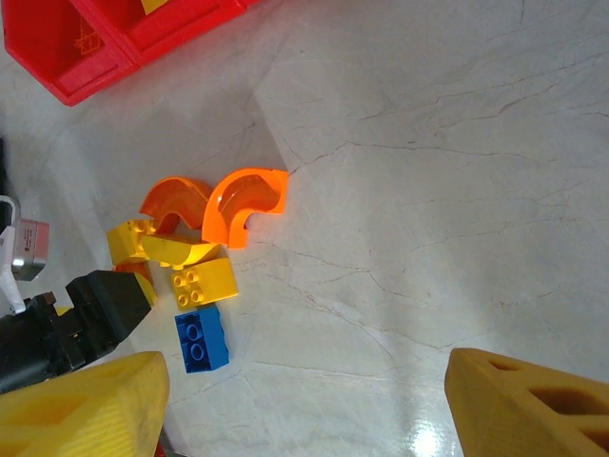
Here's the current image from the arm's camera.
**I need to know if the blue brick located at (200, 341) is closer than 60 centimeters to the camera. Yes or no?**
yes

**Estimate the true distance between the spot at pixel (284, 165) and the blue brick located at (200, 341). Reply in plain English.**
The Euclidean distance from the spot at pixel (284, 165) to the blue brick located at (200, 341) measures 15.6 centimeters.

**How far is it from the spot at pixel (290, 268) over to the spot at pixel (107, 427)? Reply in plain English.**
The direct distance between the spot at pixel (290, 268) and the spot at pixel (107, 427) works out to 21.2 centimeters.

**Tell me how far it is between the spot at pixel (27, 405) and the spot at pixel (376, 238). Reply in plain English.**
In the real scene, the spot at pixel (27, 405) and the spot at pixel (376, 238) are separated by 20.1 centimeters, point to point.

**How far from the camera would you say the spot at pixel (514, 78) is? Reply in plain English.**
The range from the camera to the spot at pixel (514, 78) is 19.8 centimeters.

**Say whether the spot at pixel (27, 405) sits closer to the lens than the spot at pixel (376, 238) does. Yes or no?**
yes

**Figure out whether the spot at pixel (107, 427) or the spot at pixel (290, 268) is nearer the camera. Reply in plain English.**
Checking the spot at pixel (290, 268) against the spot at pixel (107, 427), the one with less depth is the spot at pixel (107, 427).

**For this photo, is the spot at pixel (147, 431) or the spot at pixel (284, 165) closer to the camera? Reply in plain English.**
Between the spot at pixel (147, 431) and the spot at pixel (284, 165), the lens is nearest to the spot at pixel (147, 431).

